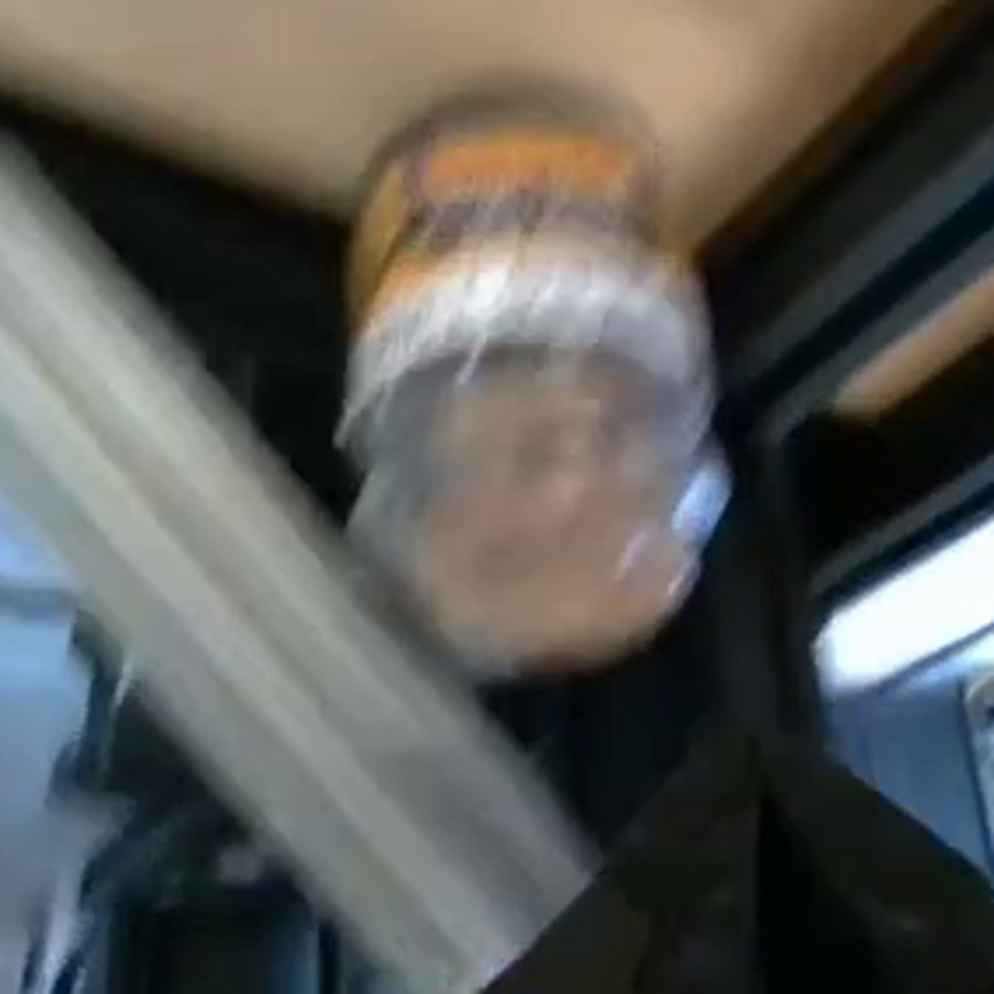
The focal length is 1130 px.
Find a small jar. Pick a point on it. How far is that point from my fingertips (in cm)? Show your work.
Where the fingertips would meet: at (761, 772), depth ≈ 10.9 cm
Small jar: at (551, 477), depth ≈ 11.5 cm
Ahead = object depth − fingertip depth = 11.5 − 10.9 = 0.6 cm
Right of the fingertips ≈ -2.1 cm
Down from the fingertips ≈ -2.9 cm
Straight-line distance = √(ahead² + right² + down²) = √(0.6² + (-2.1)² + (-2.9)²) = 3.6 cm
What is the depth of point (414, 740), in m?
0.124
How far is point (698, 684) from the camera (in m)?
0.136
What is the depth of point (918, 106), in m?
0.133
